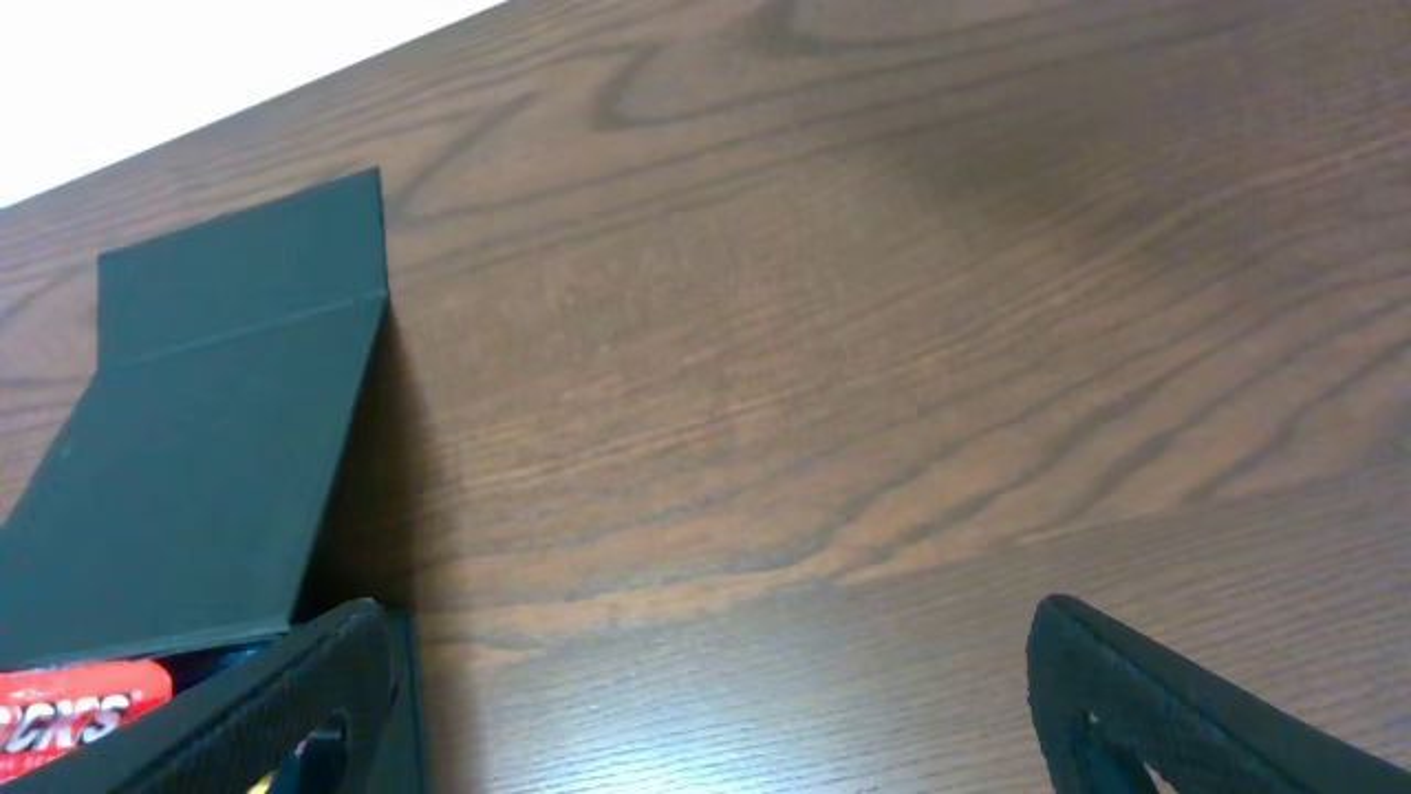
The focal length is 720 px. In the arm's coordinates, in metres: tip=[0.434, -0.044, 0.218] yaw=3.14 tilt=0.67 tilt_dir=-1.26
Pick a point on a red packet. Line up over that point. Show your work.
Red packet: pixel (67, 704)
Spot straight below the gripper: (823, 577)
Offset right in the image ≈ -0.320 m
Offset up in the image ≈ -0.057 m
Image right, in the arm's axes = (cos(yaw), sin(yaw)) = (cos(3.14), sin(3.14)) = (-1.000, 0.002)
Image up, in the arm's axes = (-sin(yaw), cos(yaw)) = (-0.002, -1.000)
Move = offset right × image right + offset up × image up = -0.320 × (-1.000, 0.002) + (-0.057) × (-0.002, -1.000) = (0.320, 0.056) m
Target = tip + move = (0.434, -0.044) + (0.320, 0.056) = (0.754, 0.012) m
Distance to move = √(0.320² + 0.056²) = 0.325 m
Lined up before moving (within 0.02 m)? 0.325 ≥ 0.02, so no
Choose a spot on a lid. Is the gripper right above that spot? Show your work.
Lid: pixel (164, 521)
Spot straight below the gripper: (823, 577)
Offset right in the image ≈ -0.299 m
Offset up in the image ≈ 0.022 m
Image right, in the arm's axes = (cos(yaw), sin(yaw)) = (cos(3.14), sin(3.14)) = (-1.000, 0.002)
Image up, in the arm's axes = (-sin(yaw), cos(yaw)) = (-0.002, -1.000)
Move = offset right × image right + offset up × image up = -0.299 × (-1.000, 0.002) + 0.022 × (-0.002, -1.000) = (0.299, -0.023) m
Target = tip + move = (0.434, -0.044) + (0.299, -0.023) = (0.733, -0.067) m
Distance to move = √(0.299² + (-0.023)²) = 0.300 m
Lined up (within 0.02 m)? 0.300 ≥ 0.02, so no
